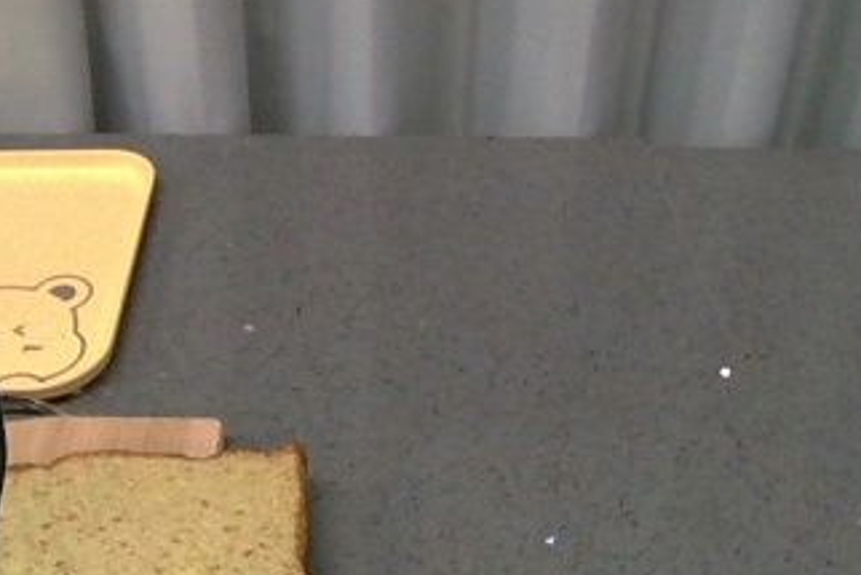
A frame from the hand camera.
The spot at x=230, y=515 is 0.03 meters above the table.
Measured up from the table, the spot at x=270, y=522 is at 0.03 meters.
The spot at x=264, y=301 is 0.00 meters above the table.
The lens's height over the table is 0.35 meters.
